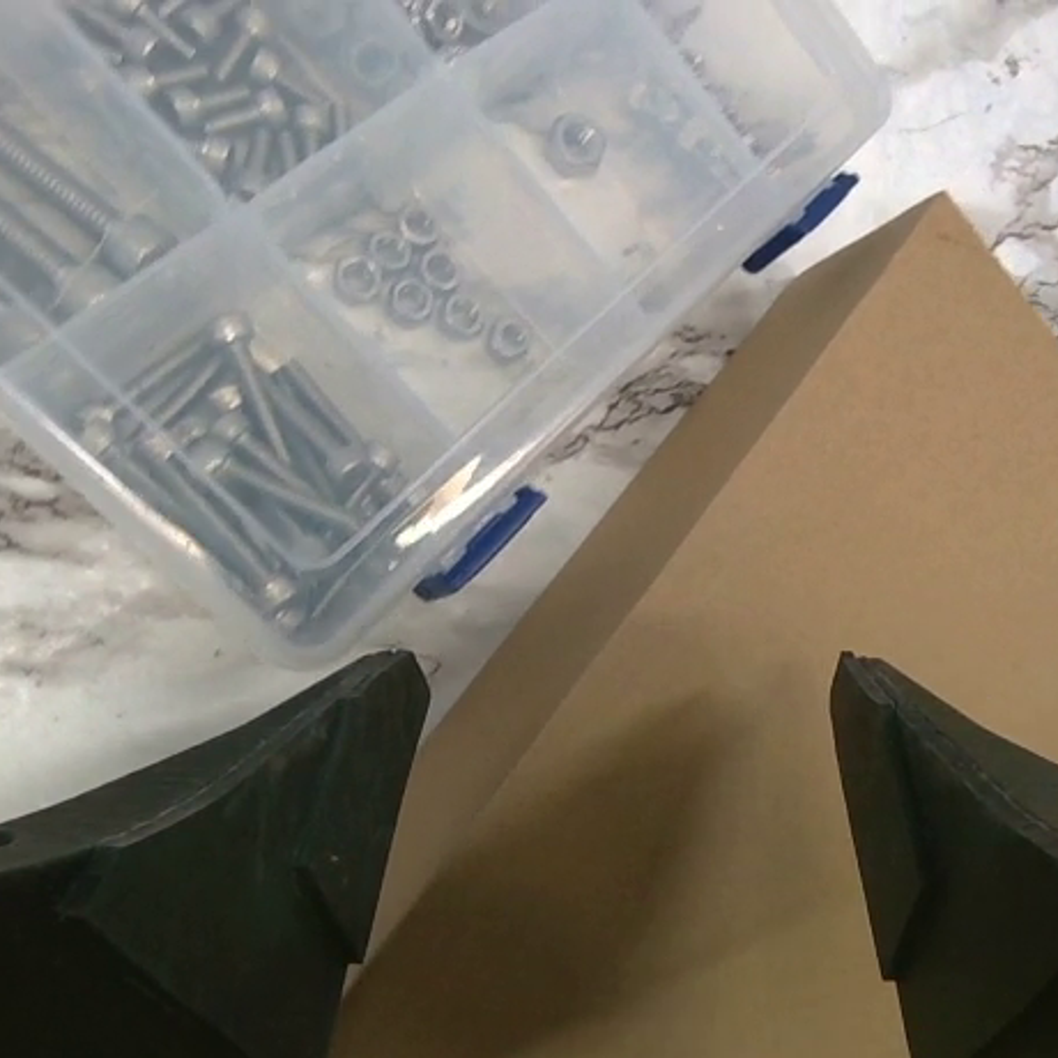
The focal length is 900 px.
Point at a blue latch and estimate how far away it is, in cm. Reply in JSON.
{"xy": [842, 185], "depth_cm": 22.2}
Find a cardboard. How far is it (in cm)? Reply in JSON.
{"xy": [902, 484], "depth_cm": 19.0}
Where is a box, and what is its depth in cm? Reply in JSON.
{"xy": [290, 265], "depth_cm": 19.4}
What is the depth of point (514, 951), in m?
0.138
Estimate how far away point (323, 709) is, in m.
0.114
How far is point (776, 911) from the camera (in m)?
0.162
